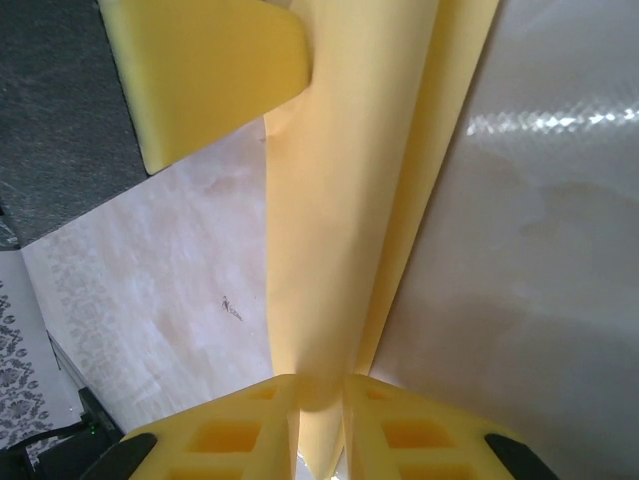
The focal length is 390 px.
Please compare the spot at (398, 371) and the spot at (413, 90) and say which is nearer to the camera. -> The spot at (413, 90)
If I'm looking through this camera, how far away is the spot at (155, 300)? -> 0.209 m
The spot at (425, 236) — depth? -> 0.081 m
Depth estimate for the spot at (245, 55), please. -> 0.067 m
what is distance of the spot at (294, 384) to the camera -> 0.084 m
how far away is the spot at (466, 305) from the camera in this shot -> 0.078 m
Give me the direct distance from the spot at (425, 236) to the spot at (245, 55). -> 0.048 m
